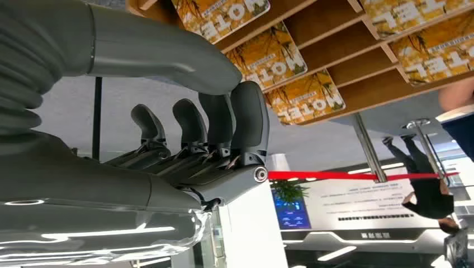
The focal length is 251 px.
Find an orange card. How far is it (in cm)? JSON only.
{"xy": [304, 98], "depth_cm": 22.7}
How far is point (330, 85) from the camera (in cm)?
21.5
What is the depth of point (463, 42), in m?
0.171
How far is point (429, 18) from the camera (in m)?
0.145
